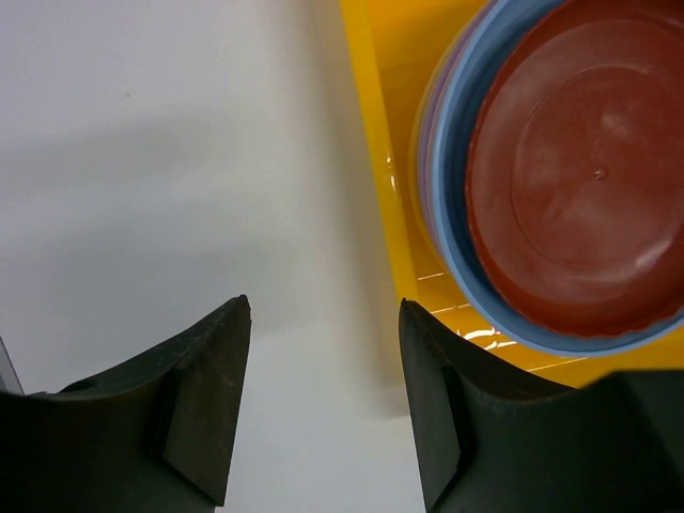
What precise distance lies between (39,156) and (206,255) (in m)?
0.119

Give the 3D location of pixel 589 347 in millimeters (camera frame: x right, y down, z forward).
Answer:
(128, 48, 219)

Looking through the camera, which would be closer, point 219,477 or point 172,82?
point 219,477

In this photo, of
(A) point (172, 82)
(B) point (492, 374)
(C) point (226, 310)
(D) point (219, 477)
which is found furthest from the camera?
(A) point (172, 82)

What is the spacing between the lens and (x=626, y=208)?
222 millimetres

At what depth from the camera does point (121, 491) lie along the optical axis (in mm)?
66

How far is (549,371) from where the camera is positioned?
30.6 cm

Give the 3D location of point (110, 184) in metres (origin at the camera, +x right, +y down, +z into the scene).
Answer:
(-0.151, -0.047, 0.267)

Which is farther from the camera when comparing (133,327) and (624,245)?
(133,327)

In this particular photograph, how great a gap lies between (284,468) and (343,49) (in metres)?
0.300

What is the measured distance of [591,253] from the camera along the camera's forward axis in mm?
225

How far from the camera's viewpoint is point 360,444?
317 millimetres

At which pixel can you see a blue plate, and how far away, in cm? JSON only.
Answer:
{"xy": [447, 182], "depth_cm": 19.7}

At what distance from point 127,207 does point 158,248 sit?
32mm

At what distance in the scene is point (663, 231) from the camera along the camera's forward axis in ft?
0.742

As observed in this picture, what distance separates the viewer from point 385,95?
26.1 centimetres

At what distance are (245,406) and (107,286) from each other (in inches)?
5.01

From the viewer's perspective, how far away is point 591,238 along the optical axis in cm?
22.3
